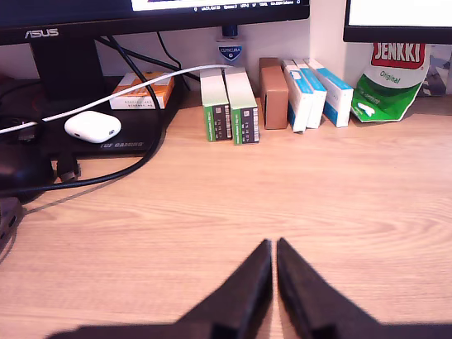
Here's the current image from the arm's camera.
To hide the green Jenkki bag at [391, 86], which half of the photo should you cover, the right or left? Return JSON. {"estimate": "right"}
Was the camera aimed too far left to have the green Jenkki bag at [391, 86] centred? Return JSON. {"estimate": "yes"}
